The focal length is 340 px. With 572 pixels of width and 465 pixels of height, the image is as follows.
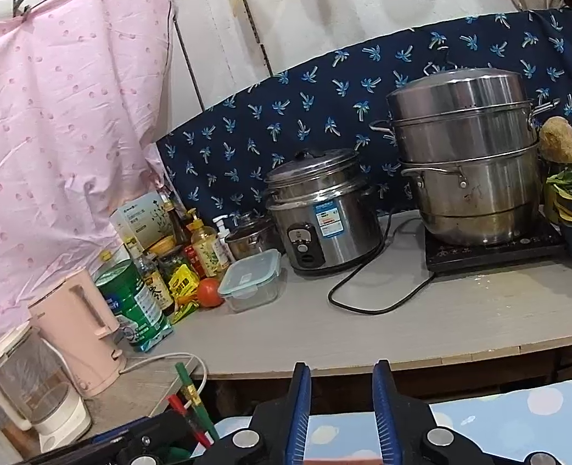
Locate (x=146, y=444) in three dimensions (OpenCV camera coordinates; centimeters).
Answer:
(-8.2, 11.1, 15.0)

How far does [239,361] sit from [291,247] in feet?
0.974

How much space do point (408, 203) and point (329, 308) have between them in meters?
0.507

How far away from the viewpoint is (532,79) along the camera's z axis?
675 millimetres

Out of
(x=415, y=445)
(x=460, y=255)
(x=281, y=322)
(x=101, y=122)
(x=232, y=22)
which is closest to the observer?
(x=415, y=445)

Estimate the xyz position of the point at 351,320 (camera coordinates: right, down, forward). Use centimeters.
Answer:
(11.5, 15.6, 58.2)

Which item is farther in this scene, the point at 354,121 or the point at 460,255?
the point at 354,121

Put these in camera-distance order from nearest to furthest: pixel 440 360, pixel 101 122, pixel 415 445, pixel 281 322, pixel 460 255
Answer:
pixel 415 445, pixel 440 360, pixel 460 255, pixel 281 322, pixel 101 122

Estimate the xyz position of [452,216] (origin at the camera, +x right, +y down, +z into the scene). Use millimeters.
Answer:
(299, -38, 566)

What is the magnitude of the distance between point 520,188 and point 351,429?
0.494 m

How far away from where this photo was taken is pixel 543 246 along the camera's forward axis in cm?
48.9

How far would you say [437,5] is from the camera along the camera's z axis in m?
0.791

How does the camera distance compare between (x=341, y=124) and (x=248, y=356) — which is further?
(x=341, y=124)

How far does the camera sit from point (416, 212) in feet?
3.259

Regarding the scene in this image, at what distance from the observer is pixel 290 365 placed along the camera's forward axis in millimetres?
524

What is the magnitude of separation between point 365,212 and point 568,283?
0.467 metres

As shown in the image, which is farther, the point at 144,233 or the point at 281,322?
the point at 144,233

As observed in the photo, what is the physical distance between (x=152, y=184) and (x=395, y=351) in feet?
3.437

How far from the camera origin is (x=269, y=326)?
666 mm

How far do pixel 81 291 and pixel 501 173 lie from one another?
2.758 ft

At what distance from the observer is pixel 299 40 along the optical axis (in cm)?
97.5

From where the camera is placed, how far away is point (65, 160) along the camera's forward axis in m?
0.853

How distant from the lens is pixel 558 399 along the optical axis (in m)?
0.277
